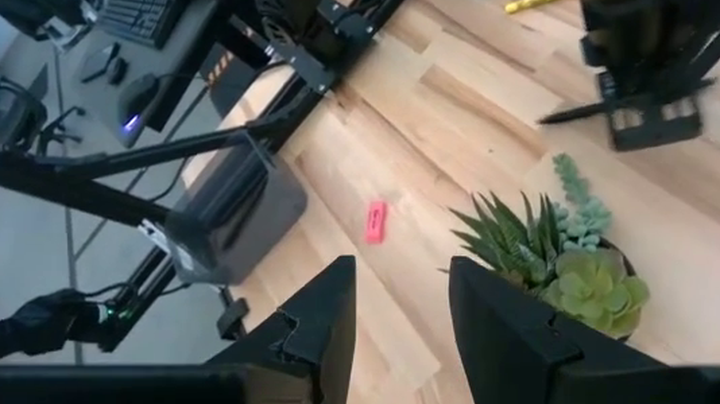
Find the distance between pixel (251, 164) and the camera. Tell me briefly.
Maybe 67.2 cm.
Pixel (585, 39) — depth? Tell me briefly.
Somewhere near 31.5 cm.
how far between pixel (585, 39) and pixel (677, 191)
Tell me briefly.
It's about 15.3 cm.
